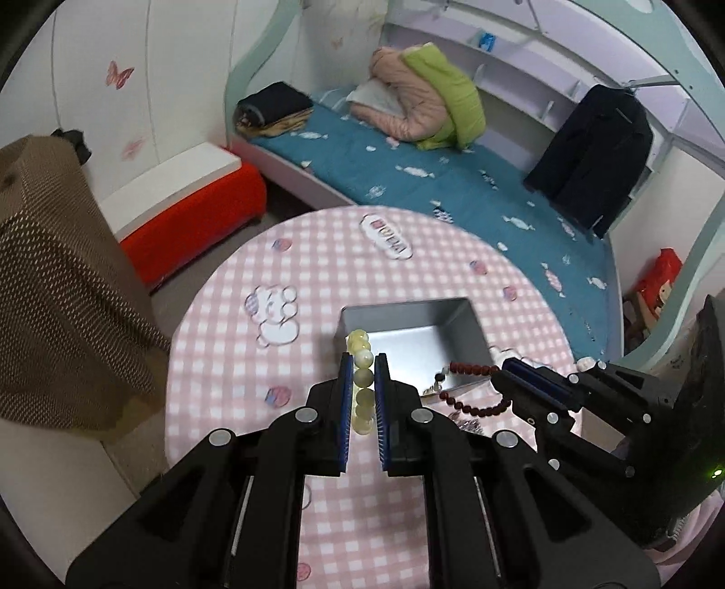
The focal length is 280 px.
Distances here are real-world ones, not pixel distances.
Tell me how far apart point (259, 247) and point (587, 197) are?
154.0cm

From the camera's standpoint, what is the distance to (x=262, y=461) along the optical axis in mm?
58

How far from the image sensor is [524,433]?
273 millimetres

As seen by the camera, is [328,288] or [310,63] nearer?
[328,288]

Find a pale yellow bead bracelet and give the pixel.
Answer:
[361, 381]

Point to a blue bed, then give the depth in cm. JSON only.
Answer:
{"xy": [431, 177], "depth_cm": 108.6}

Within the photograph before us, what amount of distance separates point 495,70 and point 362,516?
75.61 inches

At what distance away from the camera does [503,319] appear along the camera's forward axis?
0.368 metres

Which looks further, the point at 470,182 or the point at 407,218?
the point at 470,182

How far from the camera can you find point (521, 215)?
1091 mm

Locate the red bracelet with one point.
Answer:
(471, 385)

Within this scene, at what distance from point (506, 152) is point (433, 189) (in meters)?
0.891

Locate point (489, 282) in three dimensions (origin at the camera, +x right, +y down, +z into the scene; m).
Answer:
(0.197, -0.014, 0.404)

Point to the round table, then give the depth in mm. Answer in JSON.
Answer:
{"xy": [317, 281], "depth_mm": 341}

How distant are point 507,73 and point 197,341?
185.1cm

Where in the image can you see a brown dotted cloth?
(50,281)

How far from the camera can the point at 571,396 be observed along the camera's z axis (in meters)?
0.119

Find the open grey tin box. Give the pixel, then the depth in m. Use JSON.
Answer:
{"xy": [417, 345], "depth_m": 0.318}

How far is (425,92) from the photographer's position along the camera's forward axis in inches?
41.04

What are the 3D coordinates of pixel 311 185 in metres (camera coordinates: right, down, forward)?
(-0.196, -0.400, 0.984)

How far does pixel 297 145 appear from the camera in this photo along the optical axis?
1.028 m

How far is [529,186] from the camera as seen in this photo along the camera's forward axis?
4.319ft

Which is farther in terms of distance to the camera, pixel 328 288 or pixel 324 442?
pixel 328 288
